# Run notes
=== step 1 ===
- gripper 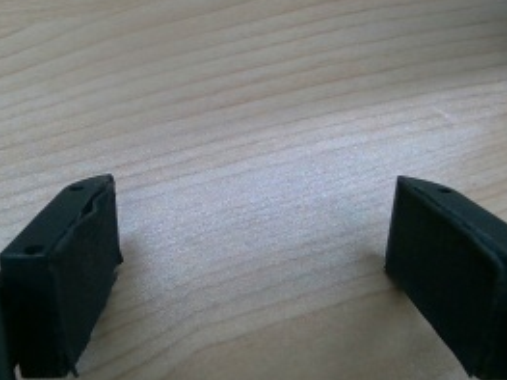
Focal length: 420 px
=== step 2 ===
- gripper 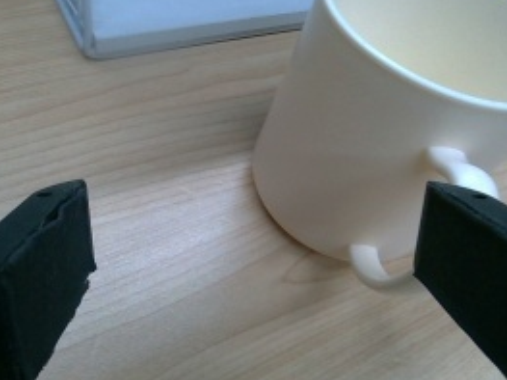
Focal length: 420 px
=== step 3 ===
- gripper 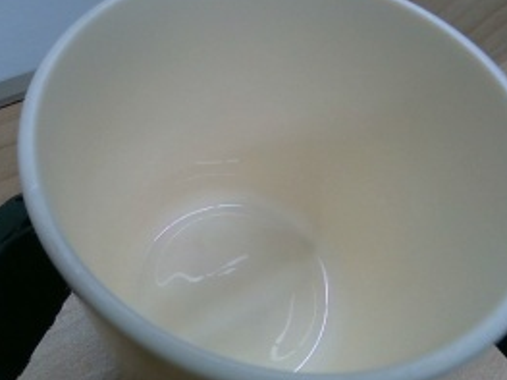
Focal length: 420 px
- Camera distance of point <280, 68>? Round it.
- 10 cm
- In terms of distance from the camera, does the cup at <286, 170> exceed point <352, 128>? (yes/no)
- yes
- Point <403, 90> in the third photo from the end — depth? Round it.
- 14 cm
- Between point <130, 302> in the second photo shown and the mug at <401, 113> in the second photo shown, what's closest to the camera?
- the mug at <401, 113> in the second photo shown
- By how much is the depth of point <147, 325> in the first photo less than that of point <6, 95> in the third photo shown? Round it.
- 7 cm
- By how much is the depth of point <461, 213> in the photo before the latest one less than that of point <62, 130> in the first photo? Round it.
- 4 cm
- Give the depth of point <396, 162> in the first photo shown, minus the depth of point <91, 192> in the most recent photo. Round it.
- 4 cm
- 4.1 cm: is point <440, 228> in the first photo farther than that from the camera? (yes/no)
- yes
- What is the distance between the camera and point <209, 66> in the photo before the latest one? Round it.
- 24 cm
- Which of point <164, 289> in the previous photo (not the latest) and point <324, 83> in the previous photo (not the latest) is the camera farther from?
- point <164, 289> in the previous photo (not the latest)
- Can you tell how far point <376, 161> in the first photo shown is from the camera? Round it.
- 12 cm
